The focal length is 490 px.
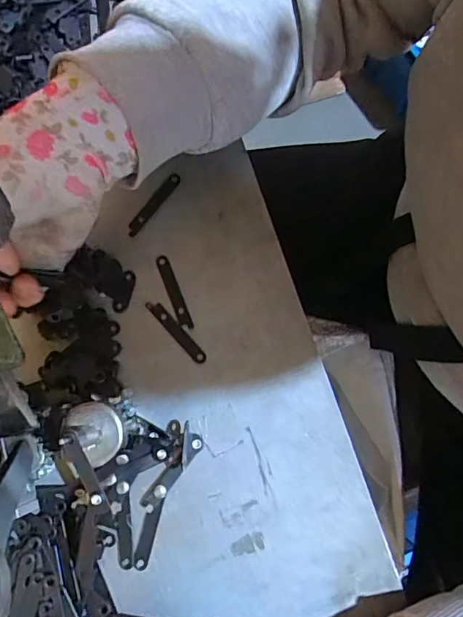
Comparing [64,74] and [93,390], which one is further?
[93,390]

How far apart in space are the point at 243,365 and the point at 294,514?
9.7 cm

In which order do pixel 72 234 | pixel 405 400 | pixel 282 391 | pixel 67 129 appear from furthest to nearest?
pixel 405 400, pixel 282 391, pixel 72 234, pixel 67 129

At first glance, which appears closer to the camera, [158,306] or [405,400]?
[158,306]

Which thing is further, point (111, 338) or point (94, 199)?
point (111, 338)

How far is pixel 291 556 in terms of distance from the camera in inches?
11.87

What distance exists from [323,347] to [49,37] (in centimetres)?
39.0

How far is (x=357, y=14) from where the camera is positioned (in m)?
0.303

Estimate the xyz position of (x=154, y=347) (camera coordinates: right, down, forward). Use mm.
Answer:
(-52, 26, 333)

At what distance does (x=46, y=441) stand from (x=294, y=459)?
0.162 meters

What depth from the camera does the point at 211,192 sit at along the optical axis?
0.346m

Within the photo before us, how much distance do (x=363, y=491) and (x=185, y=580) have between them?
0.404 feet

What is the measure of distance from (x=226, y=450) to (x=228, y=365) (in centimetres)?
5.5

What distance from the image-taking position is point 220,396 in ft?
1.056

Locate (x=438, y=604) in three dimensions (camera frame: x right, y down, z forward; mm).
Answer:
(114, 163, 271)

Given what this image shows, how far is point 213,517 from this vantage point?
1.014 feet

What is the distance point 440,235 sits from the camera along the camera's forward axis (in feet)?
1.110

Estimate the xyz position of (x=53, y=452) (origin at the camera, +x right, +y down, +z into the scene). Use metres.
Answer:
(-0.117, 0.095, 0.324)

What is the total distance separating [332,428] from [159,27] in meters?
0.256

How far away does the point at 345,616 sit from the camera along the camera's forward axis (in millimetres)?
294

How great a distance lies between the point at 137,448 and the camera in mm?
316

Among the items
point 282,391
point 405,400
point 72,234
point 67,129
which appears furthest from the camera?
point 405,400

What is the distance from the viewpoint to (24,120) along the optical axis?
246mm
